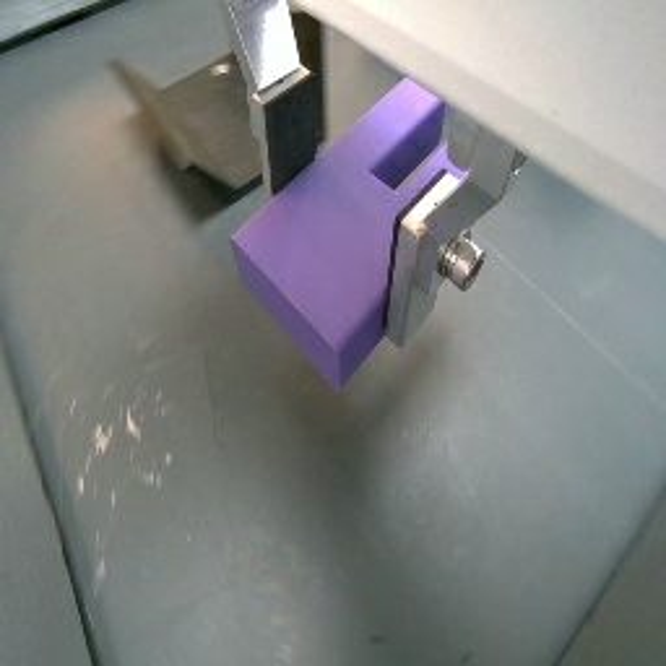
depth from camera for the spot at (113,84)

About 343 mm.

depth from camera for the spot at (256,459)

About 192 mm.

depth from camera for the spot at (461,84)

About 72 mm.

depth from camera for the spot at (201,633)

About 160 mm.

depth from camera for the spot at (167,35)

About 376 mm.

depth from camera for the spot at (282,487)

About 185 mm.

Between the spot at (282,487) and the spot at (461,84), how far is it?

About 149 mm.

